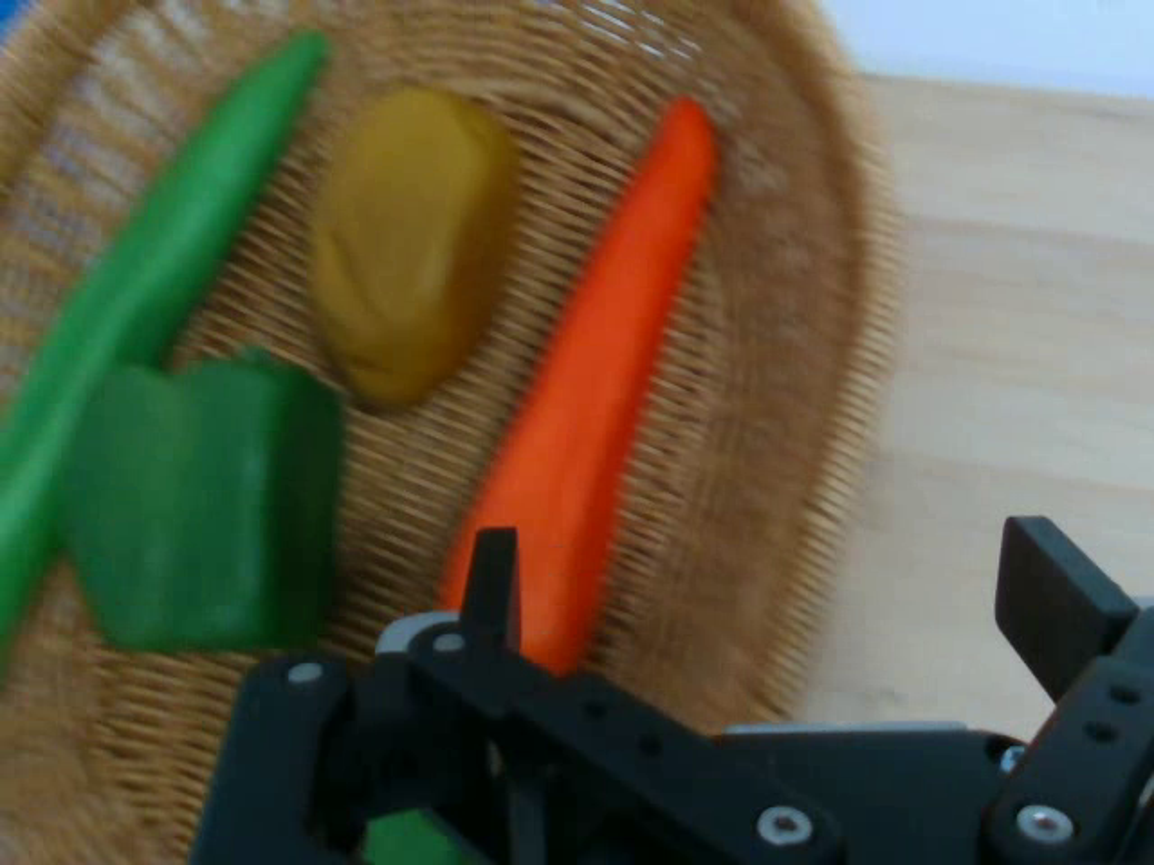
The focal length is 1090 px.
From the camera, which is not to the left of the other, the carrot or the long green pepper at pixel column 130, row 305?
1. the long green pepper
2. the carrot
2.
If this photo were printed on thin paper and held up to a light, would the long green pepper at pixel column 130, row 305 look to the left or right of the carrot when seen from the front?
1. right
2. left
2.
